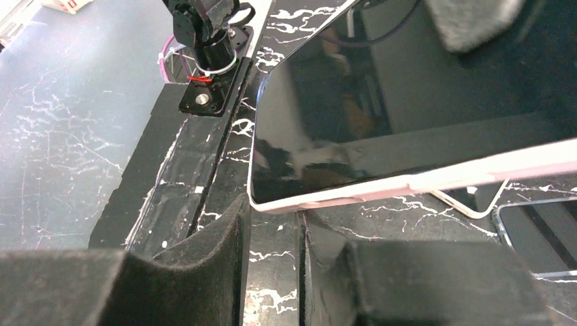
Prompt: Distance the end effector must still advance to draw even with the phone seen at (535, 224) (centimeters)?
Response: Roughly 6.3 cm ahead of the tips.

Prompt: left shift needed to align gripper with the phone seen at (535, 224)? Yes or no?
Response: no

